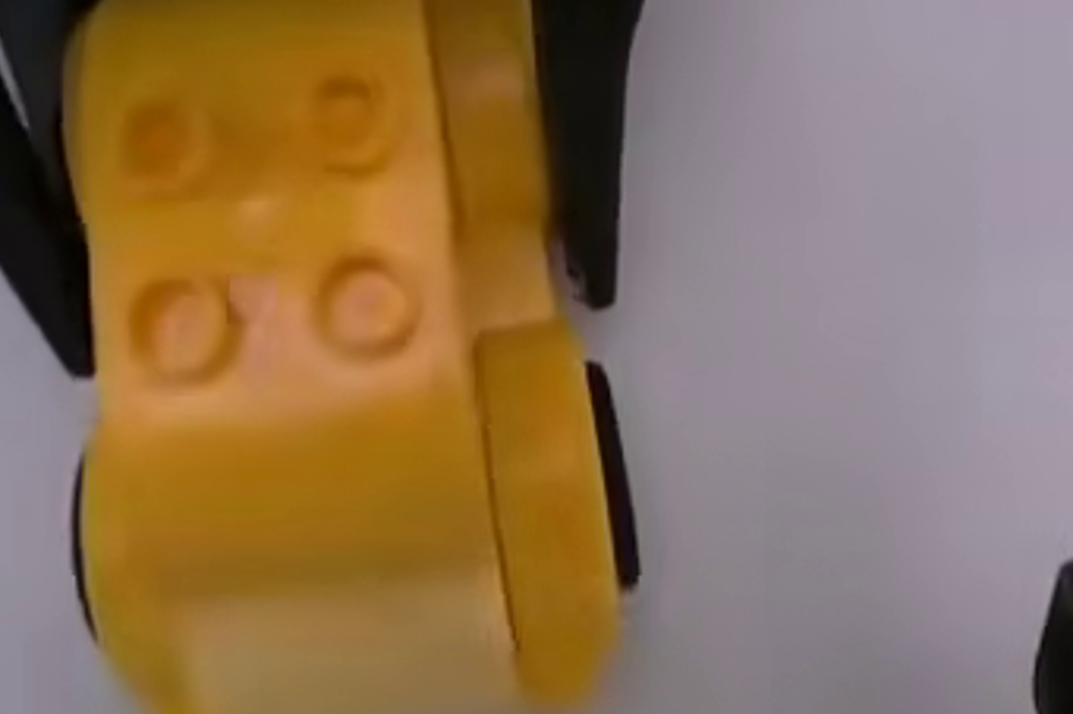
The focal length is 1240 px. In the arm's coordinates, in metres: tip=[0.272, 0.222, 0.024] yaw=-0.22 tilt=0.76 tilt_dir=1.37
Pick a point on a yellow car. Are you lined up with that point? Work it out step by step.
Yellow car: at (313, 457)
Spot straight below the gripper: (500, 626)
Offset right in the image ≈ -0.016 m
Offset up in the image ≈ 0.015 m
Image right, in the arm's axes = (cos(yaw), sin(yaw)) = (cos(-0.22), sin(-0.22)) = (0.976, -0.218)
Image up, in the arm's axes = (-sin(yaw), cos(yaw)) = (0.218, 0.976)
Move = offset right × image right + offset up × image up = -0.016 × (0.976, -0.218) + 0.015 × (0.218, 0.976) = (-0.012, 0.018) m
New position = tip + move = (0.272, 0.222) + (-0.012, 0.018) = (0.260, 0.240) m
Distance to move = √((-0.012)² + 0.018²) = 0.022 m
Lined up (within 0.02 m)? 0.022 ≥ 0.02, so no
